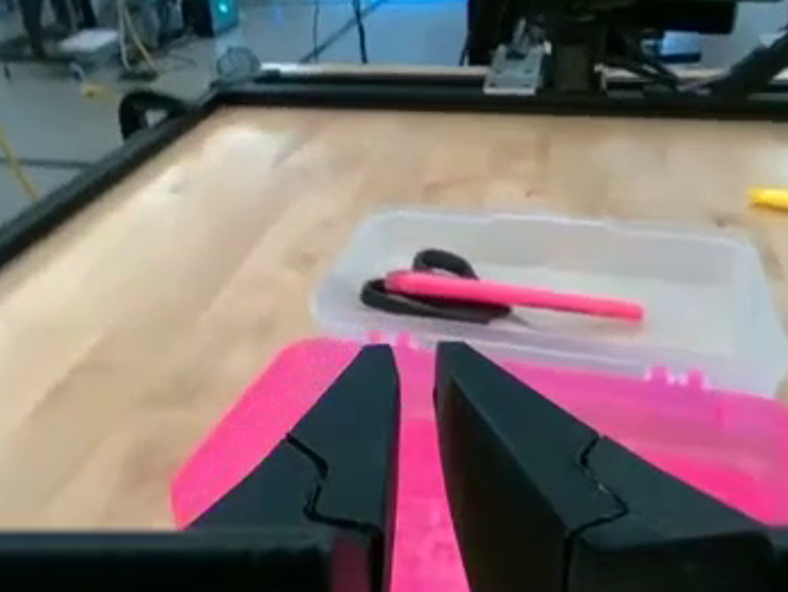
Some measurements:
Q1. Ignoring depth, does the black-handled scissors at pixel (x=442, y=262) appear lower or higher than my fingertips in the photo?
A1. The black-handled scissors at pixel (x=442, y=262) is higher in the photo.

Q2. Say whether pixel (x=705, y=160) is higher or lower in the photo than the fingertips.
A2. In the photo, pixel (x=705, y=160) appears higher than the fingertips.

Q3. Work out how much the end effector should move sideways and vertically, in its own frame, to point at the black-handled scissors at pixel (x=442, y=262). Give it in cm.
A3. Move 4.9 cm to the right and 10.7 cm down.

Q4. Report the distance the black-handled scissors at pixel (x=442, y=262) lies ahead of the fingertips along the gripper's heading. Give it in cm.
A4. Still 30.9 cm.

